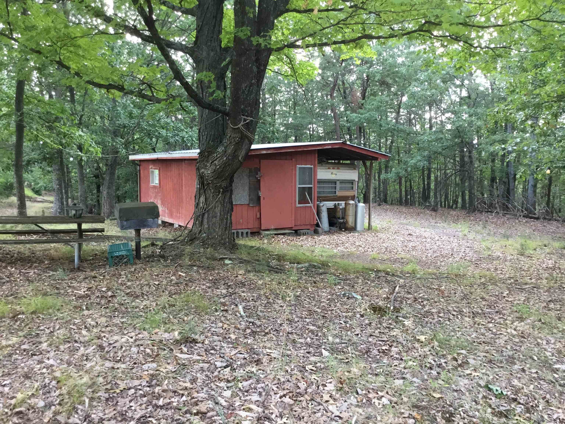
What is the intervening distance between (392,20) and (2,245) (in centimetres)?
747

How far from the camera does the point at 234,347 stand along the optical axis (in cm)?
349

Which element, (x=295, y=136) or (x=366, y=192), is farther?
(x=295, y=136)

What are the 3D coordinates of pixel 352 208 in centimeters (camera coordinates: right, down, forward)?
(247, -13, 1327)

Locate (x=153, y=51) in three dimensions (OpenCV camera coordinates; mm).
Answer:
(-4752, -5888, 13883)

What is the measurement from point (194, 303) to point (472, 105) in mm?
20512

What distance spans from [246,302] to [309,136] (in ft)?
86.2

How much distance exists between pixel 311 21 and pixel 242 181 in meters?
5.25

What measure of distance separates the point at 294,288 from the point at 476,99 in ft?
64.0

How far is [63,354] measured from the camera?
3.04 m

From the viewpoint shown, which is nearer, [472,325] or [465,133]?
[472,325]

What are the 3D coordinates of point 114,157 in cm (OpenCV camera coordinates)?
(-694, -227, 1563)

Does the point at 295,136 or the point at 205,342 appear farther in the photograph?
the point at 295,136

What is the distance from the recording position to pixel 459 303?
530 cm

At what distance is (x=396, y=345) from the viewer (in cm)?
385

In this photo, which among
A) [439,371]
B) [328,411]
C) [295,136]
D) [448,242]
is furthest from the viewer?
[295,136]

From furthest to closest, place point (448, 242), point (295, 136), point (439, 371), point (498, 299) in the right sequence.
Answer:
1. point (295, 136)
2. point (448, 242)
3. point (498, 299)
4. point (439, 371)

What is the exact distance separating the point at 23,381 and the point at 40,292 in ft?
6.21

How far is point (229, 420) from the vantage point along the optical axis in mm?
2486

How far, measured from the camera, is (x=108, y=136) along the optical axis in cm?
1458

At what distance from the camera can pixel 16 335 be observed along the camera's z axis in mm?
3322

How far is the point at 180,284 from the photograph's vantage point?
4.95 meters

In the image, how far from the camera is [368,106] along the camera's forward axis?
24141 mm
